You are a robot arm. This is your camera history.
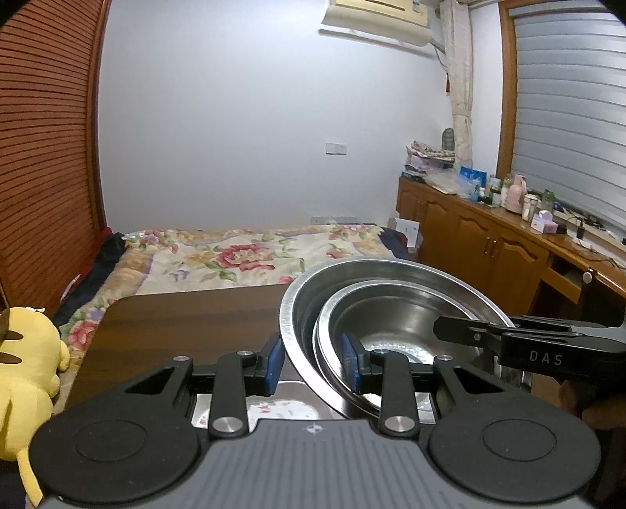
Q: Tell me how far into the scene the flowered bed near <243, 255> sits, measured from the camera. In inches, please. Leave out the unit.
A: 48.7
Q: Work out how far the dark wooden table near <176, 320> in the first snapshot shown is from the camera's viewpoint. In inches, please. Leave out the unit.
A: 15.9
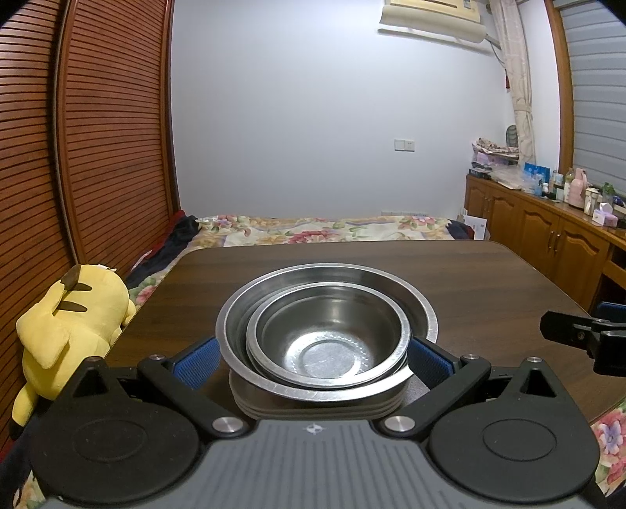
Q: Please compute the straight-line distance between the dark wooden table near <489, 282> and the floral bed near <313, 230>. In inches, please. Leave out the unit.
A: 42.7
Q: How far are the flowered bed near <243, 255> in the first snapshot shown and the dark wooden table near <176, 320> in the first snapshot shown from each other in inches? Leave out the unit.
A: 33.6
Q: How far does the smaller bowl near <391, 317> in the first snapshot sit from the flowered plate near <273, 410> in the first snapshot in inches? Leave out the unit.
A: 5.9
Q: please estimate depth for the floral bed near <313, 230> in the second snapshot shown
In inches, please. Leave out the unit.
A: 55.9
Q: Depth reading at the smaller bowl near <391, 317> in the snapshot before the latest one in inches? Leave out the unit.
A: 8.6
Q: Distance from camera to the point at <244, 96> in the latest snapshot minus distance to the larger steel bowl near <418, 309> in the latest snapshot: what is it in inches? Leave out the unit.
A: 63.1
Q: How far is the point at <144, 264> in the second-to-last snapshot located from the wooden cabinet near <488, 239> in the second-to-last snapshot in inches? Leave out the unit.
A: 66.3
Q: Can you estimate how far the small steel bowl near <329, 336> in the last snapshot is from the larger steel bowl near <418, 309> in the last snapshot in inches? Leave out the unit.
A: 3.3
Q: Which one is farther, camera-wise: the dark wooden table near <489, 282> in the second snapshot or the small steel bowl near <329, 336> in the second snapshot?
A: dark wooden table
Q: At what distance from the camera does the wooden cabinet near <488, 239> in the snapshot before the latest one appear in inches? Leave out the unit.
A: 54.4
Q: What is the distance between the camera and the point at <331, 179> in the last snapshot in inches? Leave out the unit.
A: 83.4
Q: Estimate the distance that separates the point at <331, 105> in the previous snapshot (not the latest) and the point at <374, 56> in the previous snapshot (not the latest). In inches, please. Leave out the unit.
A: 22.1
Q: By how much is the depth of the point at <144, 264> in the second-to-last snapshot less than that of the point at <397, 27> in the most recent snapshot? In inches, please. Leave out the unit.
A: 20.8
